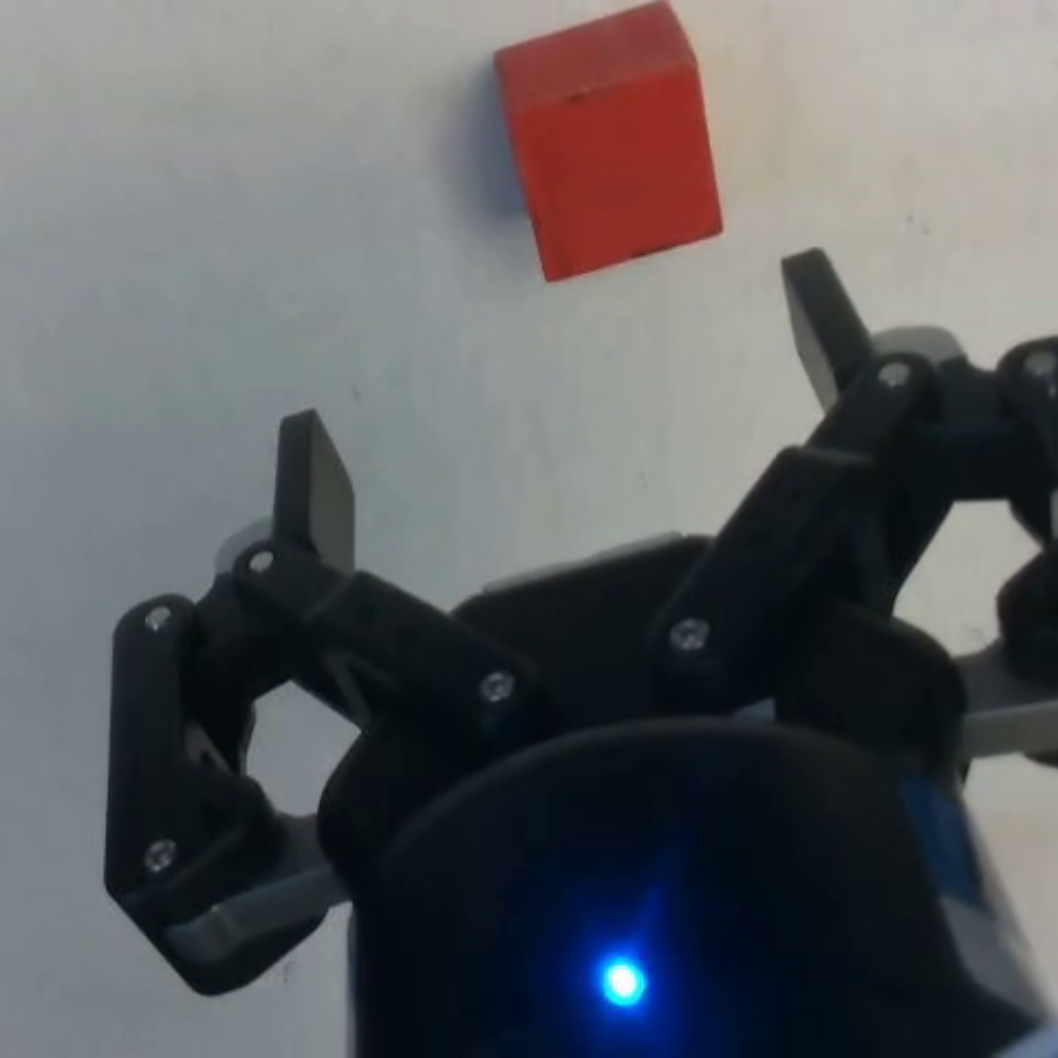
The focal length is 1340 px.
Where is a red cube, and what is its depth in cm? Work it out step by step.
Pixel: (609, 137)
Edges: (517, 165), (704, 115)
Apparent size = sqrt((704 - 517)**2 + (165 - 115)**2) = 194 px
True size ~ 4.7 cm
Depth = focal length * true size / apparent size = 1340 * 4.7 / 194 = 32.5 cm
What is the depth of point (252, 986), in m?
0.640
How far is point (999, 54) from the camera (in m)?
0.380
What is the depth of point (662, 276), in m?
0.420
